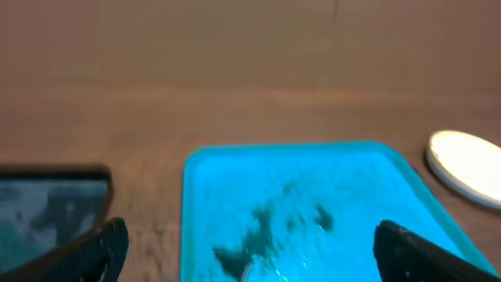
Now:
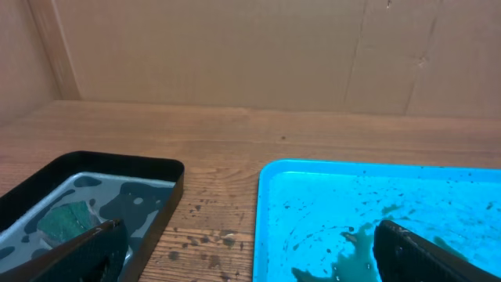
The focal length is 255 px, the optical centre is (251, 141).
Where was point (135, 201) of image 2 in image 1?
[67, 208]
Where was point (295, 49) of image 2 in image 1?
[212, 32]
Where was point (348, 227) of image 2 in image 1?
[257, 206]
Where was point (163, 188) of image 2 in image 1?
[95, 190]
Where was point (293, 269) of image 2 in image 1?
[213, 248]
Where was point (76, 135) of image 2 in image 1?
out of view
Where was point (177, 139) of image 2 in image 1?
[100, 133]
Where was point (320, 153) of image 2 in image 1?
[238, 136]
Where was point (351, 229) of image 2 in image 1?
[259, 207]
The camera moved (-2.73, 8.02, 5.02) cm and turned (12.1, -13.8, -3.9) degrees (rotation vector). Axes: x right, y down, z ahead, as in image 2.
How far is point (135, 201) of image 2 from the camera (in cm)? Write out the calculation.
Same point in image 1: (67, 208)
Lens distortion: small
Without the rotation = (67, 208) rotated by (-12.1, 13.8, 3.9) degrees = (134, 246)
Parallax in y = 246 - 201 = 45 px
Pixels from centre = 246 - 141 = 105 px
Depth = (focal length * move down - pixels from centre * move ahead) / parallax = (255 * 8.02 - 105 * 5.02) / 45 = (2045.1 - 527.1) / 45 = 1518 / 45 = 33.7 cm
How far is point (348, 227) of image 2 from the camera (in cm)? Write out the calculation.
Same point in image 1: (257, 206)
Lens distortion: small
Without the rotation = (257, 206) rotated by (-12.1, 13.8, 3.9) degrees = (316, 274)
Parallax in y = 274 - 227 = 47 px
Pixels from centre = 274 - 141 = 133 px
Depth = (focal length * move down - pixels from centre * move ahead) / parallax = (255 * 8.02 - 133 * 5.02) / 47 = (2045.1 - 667.66) / 47 = 1377.44 / 47 = 29.3 cm
